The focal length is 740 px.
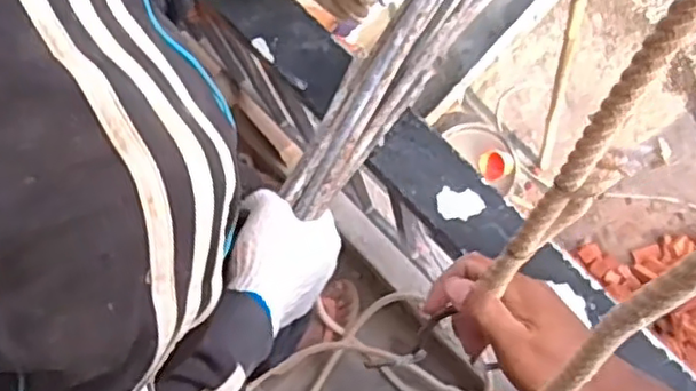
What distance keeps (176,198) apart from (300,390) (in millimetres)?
1216

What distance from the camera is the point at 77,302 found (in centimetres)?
29.3

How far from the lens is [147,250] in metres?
0.298

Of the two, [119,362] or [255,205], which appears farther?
[255,205]

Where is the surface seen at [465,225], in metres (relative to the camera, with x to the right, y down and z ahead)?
(0.096, 0.024, 0.603)

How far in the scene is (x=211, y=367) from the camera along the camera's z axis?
0.494m

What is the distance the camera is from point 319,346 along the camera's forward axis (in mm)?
1417

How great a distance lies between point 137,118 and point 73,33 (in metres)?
0.045

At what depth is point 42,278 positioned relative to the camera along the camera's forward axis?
284 mm

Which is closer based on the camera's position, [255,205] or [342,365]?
[255,205]

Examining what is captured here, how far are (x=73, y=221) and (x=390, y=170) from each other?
0.364m

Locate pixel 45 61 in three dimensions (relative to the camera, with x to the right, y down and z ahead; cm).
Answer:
(-11.6, -5.2, 28.7)

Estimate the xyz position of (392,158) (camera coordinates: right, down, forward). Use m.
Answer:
(0.037, -0.032, 0.620)

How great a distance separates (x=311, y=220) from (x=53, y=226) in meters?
0.335

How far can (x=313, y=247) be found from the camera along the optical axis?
59.4 centimetres

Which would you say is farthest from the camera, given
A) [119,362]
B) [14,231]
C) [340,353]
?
[340,353]

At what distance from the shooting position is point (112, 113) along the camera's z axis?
29.3 cm

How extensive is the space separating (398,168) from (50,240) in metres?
0.370

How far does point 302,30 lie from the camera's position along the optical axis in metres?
0.655

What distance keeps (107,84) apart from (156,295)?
87 mm

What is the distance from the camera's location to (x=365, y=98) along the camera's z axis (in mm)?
598

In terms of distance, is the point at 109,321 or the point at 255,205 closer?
the point at 109,321

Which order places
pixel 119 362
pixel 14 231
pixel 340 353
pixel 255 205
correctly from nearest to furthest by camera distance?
pixel 14 231 < pixel 119 362 < pixel 255 205 < pixel 340 353
